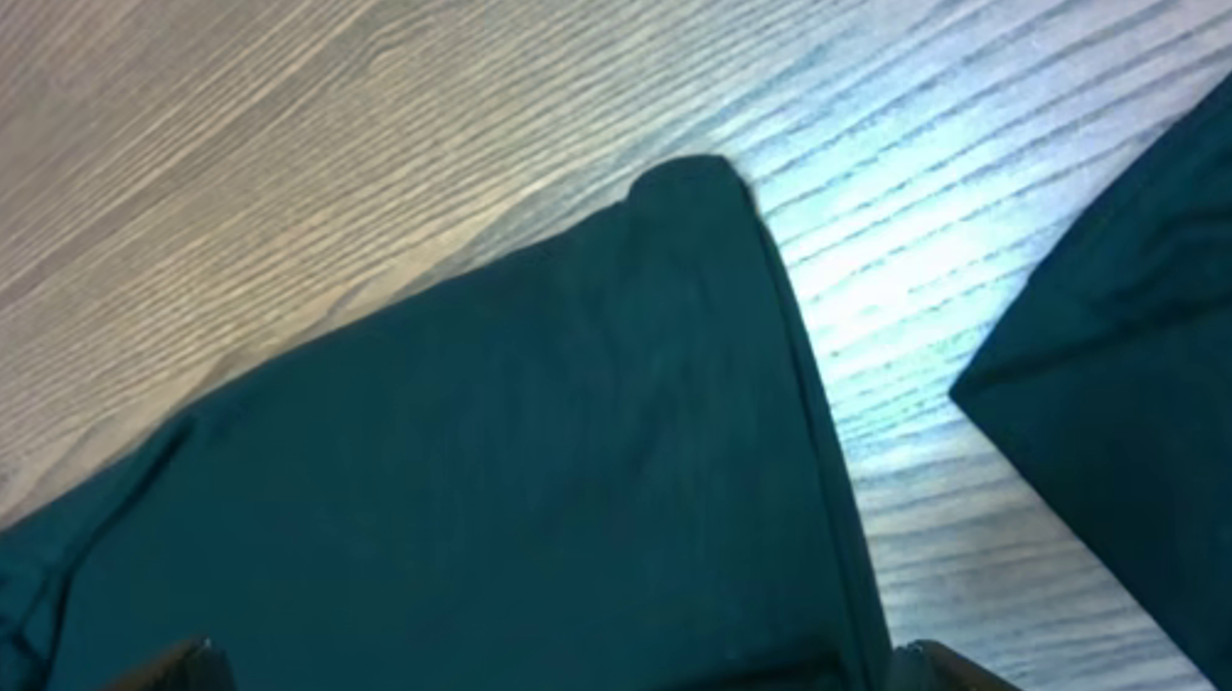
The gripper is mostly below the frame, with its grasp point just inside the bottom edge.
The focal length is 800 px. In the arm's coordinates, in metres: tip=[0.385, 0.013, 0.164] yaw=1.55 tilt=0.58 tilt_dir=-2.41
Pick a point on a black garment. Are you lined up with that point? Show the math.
Black garment: pixel (1156, 382)
Spot straight below the gripper: (779, 492)
Gap right in the picture ≈ 0.096 m
Gap up in the picture ≈ 0.036 m
Picture right, in the arm's axes = (cos(yaw), sin(yaw)) = (cos(1.55), sin(1.55)) = (0.021, 1.000)
Picture up, in the arm's axes = (-sin(yaw), cos(yaw)) = (-1.000, 0.021)
Move = gap right × picture right + gap up × picture up = 0.096 × (0.021, 1.000) + 0.036 × (-1.000, 0.021) = (-0.034, 0.097) m
Goal = tip + move = (0.385, 0.013) + (-0.034, 0.097) = (0.351, 0.110) m
Distance to move = √((-0.034)² + 0.097²) = 0.103 m
Lined up (within 0.02 m)? 0.103 ≥ 0.02, so no
